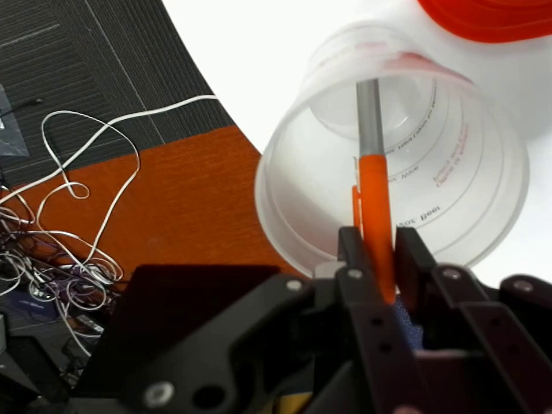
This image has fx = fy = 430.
Operator: I want to know how far the marker near (375, 196) is from the camera.
Robot: Estimated at 6.5 inches.
Operator: What's the z-distance of the spot at pixel (48, 331) from the camera?
Robot: It's 59.1 inches away.
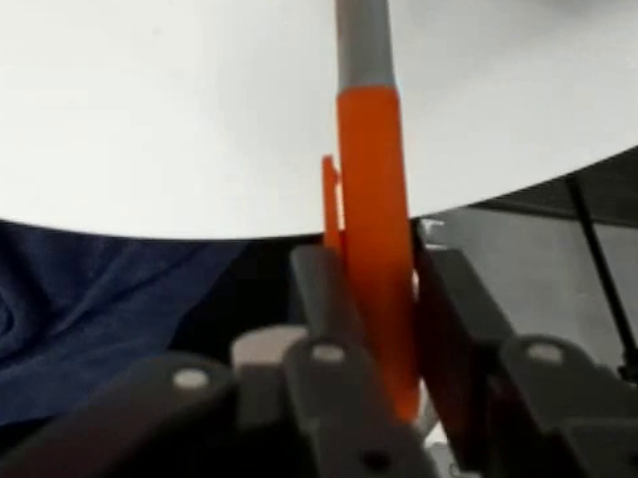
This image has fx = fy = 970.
Operator: I want to know how far the spot at pixel (485, 252) is from the camera.
Robot: Estimated at 55.4 inches.
Operator: What's the z-distance of the spot at pixel (133, 282) from the camera?
Robot: It's 24.2 inches away.
